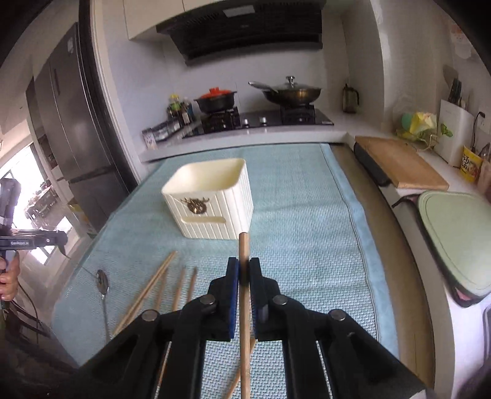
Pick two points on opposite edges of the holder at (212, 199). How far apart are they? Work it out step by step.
True size: about 18.1 cm
Edge pixels: (202, 161), (212, 239)
Apparent size = sqrt((212 - 202)^2 + (239 - 161)^2) = 79 px
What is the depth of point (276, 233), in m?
0.39
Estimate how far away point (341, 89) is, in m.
0.94
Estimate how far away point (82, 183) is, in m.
1.06
